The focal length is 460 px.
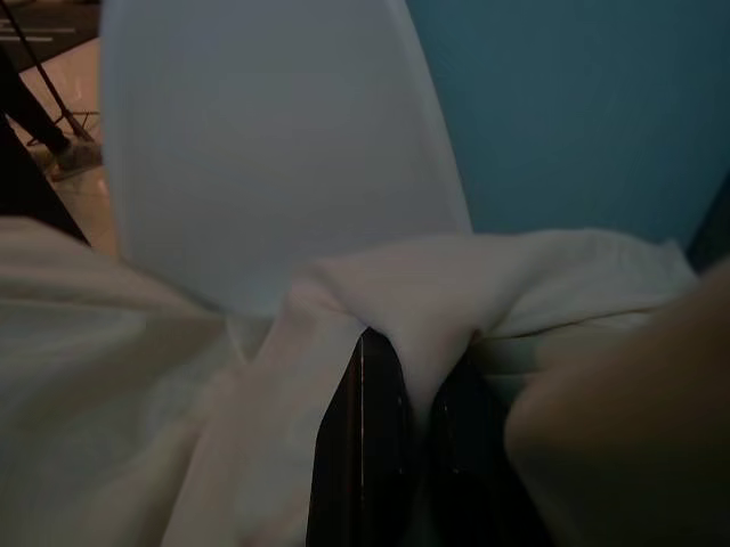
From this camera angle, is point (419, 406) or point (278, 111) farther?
point (278, 111)

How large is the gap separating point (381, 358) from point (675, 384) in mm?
45

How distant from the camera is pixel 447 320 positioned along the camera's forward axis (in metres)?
0.088

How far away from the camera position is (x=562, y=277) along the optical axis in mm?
108

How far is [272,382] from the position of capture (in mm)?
128

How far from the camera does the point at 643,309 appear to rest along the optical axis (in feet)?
0.335

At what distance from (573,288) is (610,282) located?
1.1 centimetres

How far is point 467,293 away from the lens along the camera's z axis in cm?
9.6

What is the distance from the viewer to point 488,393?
81 millimetres

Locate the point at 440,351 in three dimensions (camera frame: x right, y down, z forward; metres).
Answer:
(0.014, 0.015, 0.083)

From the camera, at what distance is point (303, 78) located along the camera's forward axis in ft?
1.213

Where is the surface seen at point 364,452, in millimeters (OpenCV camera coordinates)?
(0, 28, 70)

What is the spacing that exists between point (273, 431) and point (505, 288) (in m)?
0.062

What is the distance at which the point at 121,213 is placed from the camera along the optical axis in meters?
0.425

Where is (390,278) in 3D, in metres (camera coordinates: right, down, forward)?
(0.006, 0.002, 0.109)

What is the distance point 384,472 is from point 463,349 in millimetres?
29

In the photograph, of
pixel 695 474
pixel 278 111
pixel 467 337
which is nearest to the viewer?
pixel 695 474

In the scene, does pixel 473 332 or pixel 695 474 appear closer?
pixel 695 474

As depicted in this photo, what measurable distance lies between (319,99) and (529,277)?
1.028 feet

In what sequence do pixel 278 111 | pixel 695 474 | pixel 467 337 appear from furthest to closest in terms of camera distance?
pixel 278 111 → pixel 467 337 → pixel 695 474

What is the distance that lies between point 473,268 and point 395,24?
29.3cm

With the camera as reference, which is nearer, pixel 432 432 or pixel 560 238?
pixel 432 432

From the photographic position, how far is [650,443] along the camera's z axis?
6.9 cm
